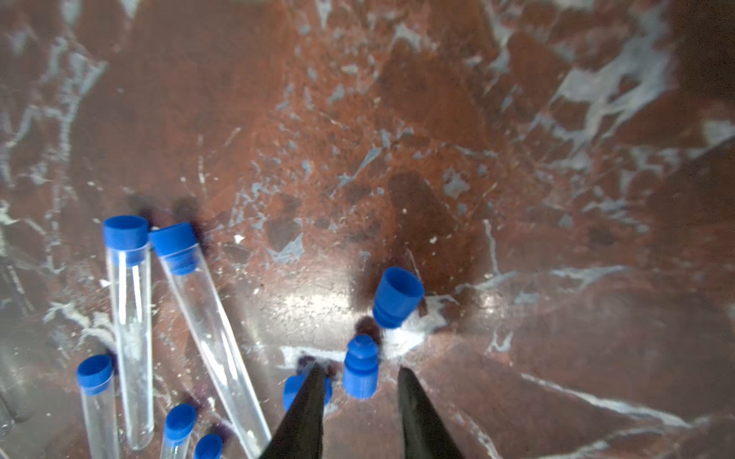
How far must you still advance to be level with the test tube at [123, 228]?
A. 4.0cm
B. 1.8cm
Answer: A. 4.0cm
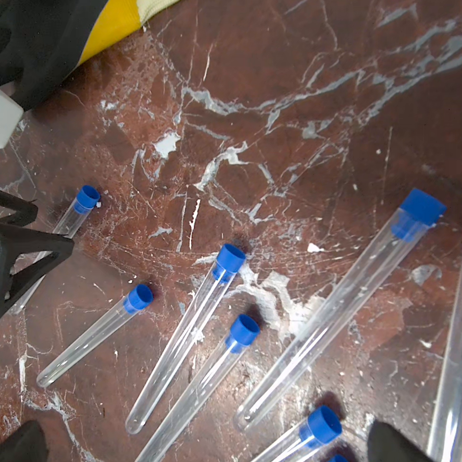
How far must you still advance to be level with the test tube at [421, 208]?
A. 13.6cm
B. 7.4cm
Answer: B. 7.4cm
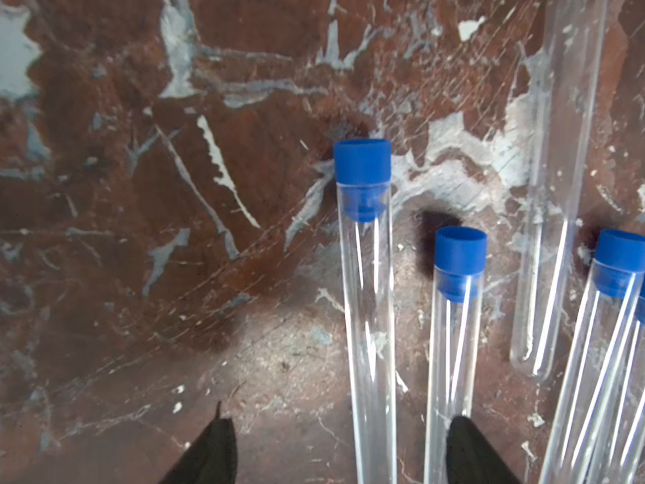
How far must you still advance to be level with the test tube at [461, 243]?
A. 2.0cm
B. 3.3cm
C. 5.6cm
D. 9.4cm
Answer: B. 3.3cm
